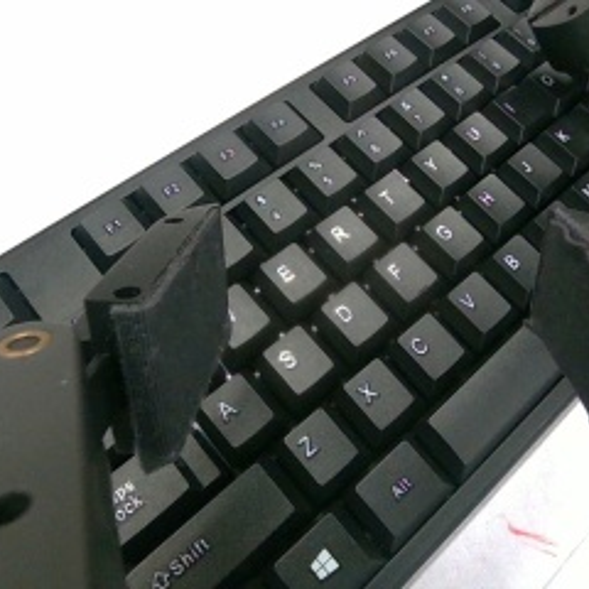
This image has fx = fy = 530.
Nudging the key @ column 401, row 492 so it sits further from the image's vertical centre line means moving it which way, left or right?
right
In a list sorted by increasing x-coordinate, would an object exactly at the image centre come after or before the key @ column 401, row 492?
before
